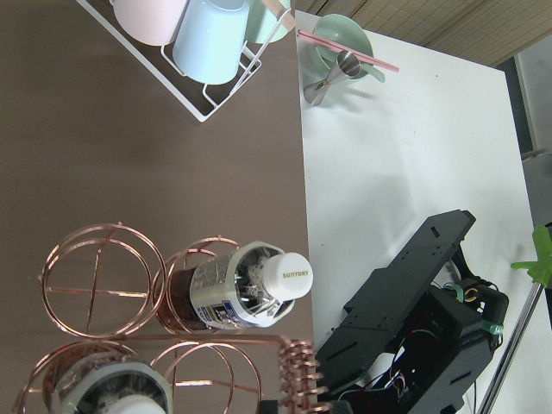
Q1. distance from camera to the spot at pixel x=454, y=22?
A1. 1.712 m

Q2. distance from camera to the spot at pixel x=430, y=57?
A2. 0.933 m

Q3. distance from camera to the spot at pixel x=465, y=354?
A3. 0.532 m

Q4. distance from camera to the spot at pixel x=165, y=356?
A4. 0.456 m

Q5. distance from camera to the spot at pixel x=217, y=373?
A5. 0.477 m

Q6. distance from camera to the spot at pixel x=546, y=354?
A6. 0.889 m

